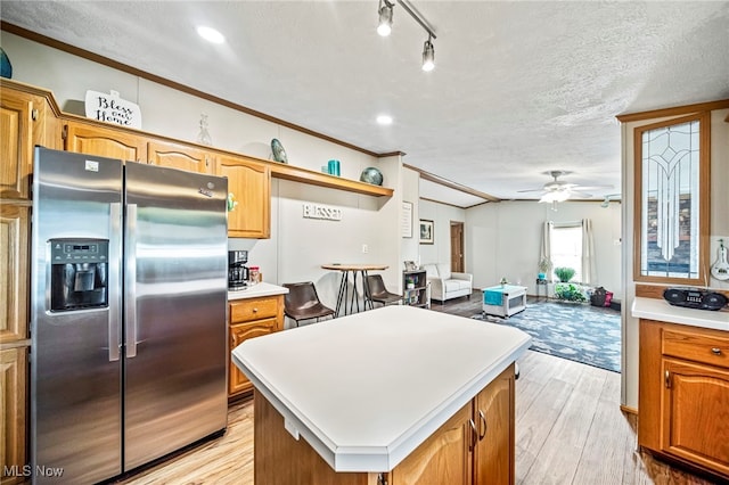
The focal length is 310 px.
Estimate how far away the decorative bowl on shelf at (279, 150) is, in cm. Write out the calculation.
Edge pixels: (275, 137), (281, 163)
Physical size ≈ 25.6 cm
Size in the image = √((281 - 275)² + (163 - 137)²) = 27 px
Distance = focal length · physical size / size in the image = 310 · 25.6 / 27 = 293.9 cm
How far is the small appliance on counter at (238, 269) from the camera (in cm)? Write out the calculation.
Edge pixels: (238, 250), (238, 288)
Physical size ≈ 32.3 cm
Size in the image = 288 - 250 = 38 px
Distance = focal length · physical size / size in the image = 310 · 32.3 / 38 = 263.5 cm
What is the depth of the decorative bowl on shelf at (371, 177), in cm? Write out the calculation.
Edge pixels: (360, 176), (383, 176)
Physical size ≈ 31.0 cm
Size in the image = 383 - 360 = 23 px
Distance = focal length · physical size / size in the image = 310 · 31.0 / 23 = 417.8 cm
